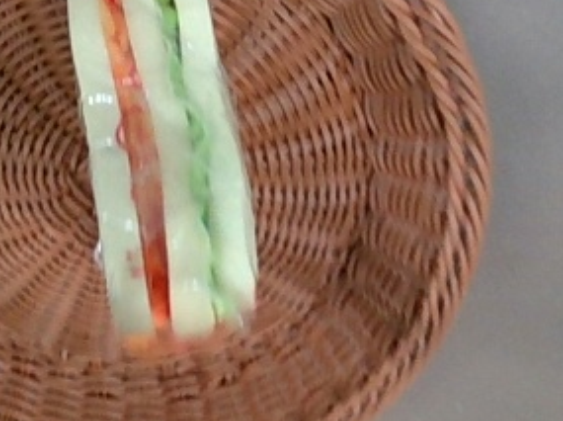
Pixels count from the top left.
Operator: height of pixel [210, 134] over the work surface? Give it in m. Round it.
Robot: 0.08
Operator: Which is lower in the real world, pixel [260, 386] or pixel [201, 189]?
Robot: pixel [260, 386]
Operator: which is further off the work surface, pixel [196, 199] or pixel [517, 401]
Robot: pixel [196, 199]
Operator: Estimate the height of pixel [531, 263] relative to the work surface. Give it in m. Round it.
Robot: 0.00
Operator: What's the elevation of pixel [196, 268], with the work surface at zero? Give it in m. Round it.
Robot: 0.10
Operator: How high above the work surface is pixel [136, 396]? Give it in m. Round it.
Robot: 0.02
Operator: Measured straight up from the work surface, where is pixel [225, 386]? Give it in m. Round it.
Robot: 0.02
